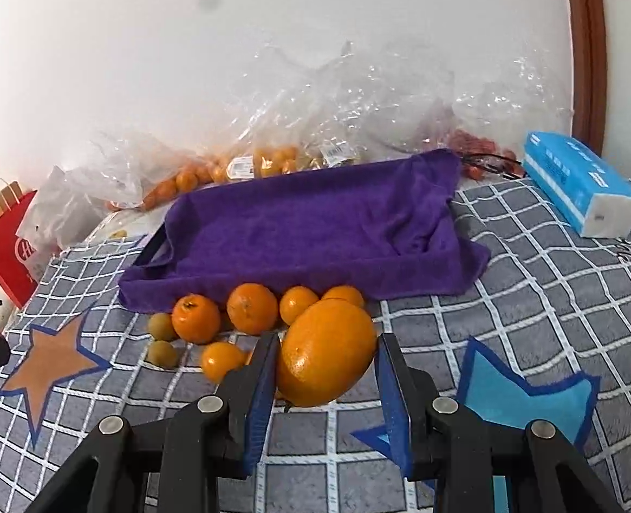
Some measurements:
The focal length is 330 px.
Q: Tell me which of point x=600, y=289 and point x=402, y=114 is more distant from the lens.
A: point x=402, y=114
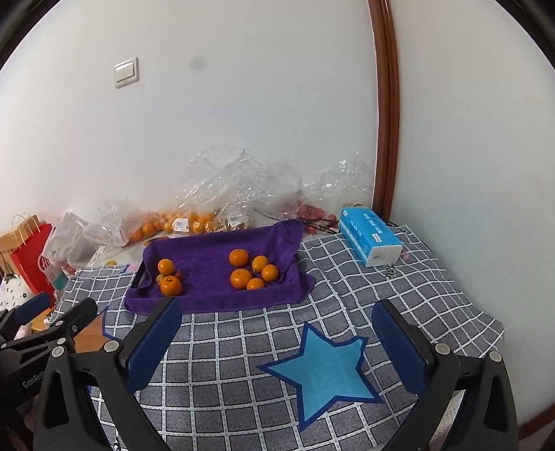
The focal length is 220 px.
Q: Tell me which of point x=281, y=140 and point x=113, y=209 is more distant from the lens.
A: point x=281, y=140
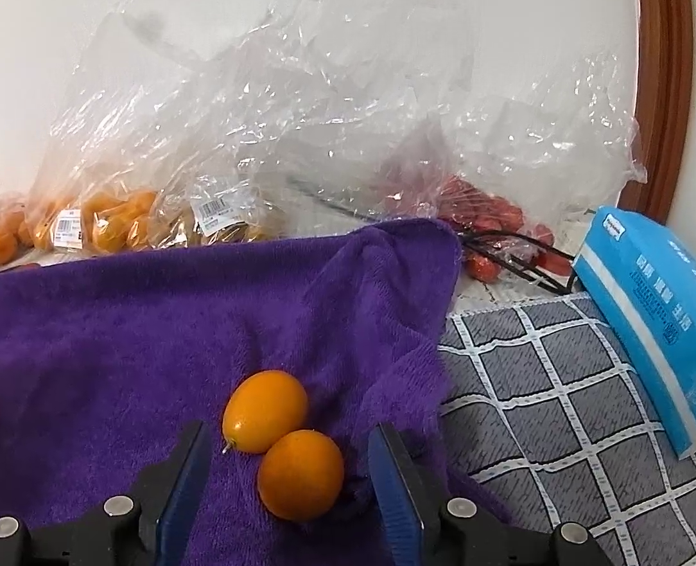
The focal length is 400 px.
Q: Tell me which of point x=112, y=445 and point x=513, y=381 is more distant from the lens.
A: point x=513, y=381
